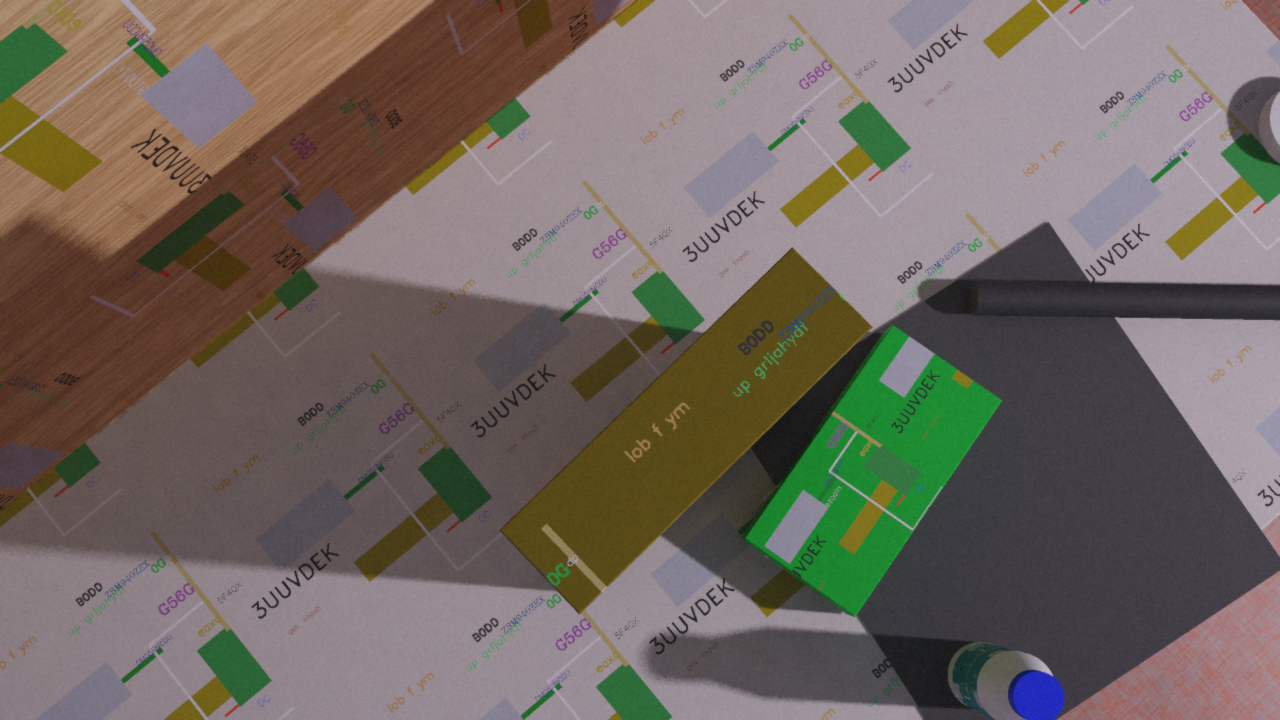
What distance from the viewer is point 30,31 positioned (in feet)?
2.660

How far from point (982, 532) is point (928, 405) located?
10.4cm

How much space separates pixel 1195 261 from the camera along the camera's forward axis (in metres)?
1.013

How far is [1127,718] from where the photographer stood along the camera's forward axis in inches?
64.80

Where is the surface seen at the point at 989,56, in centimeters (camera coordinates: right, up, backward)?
(25.7, 22.4, -103.5)

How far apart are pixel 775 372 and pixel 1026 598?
0.388m

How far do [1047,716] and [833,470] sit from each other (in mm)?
213

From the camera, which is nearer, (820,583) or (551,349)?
(820,583)

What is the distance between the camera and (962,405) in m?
0.958

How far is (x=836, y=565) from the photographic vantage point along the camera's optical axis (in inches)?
37.15

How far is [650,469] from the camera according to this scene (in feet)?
2.245

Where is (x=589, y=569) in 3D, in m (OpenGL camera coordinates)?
(-0.024, -0.101, -0.678)

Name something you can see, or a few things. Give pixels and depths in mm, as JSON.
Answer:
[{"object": "bottle", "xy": [1004, 683], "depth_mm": 853}]

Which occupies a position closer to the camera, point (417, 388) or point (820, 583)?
point (820, 583)

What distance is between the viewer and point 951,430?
3.135 feet

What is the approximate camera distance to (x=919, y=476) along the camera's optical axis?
95.2cm

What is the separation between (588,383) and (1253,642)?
1.052 meters
